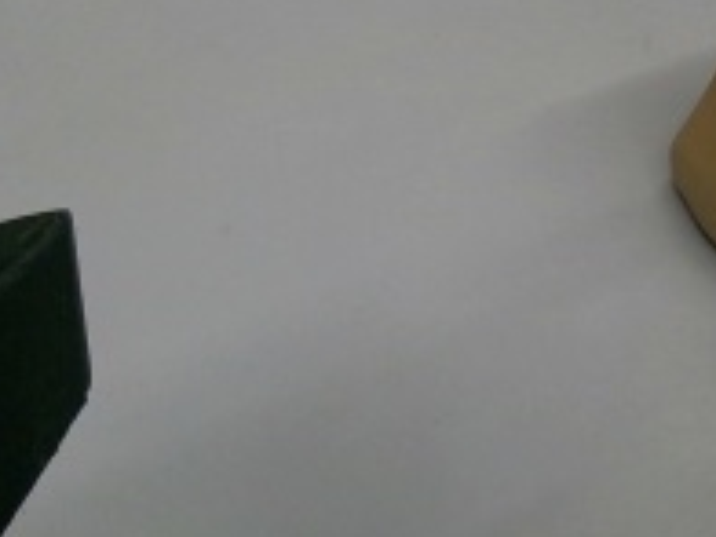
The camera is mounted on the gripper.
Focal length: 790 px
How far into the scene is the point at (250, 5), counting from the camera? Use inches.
About 10.9 in
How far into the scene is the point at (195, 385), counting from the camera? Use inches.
About 7.6 in
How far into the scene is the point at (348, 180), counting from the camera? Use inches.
About 9.1 in
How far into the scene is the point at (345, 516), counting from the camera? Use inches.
About 6.9 in
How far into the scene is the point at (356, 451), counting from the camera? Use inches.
About 7.2 in
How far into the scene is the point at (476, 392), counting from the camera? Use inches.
About 7.6 in
